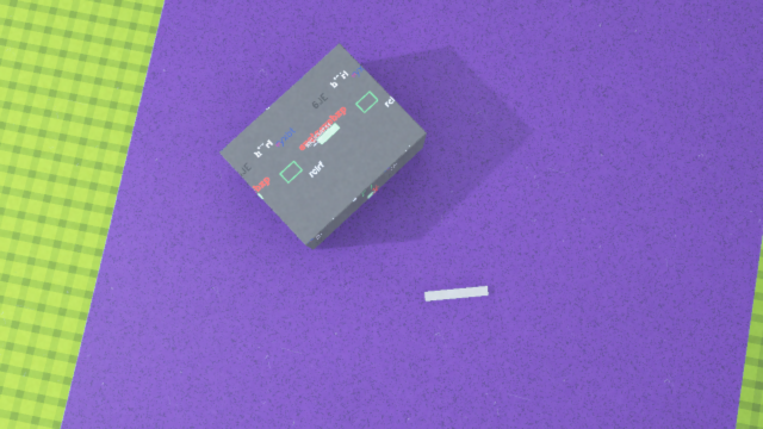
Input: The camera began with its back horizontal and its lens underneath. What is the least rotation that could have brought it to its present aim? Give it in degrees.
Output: Approximately 6 degrees
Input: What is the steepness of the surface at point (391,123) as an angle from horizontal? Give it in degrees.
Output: Approximately 0 degrees
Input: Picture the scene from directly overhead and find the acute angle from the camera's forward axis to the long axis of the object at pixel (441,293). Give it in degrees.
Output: Approximately 88 degrees
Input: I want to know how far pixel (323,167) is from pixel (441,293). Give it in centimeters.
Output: Approximately 16.8 centimetres
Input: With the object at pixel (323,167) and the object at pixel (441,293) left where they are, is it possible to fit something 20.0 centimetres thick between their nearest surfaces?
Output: No
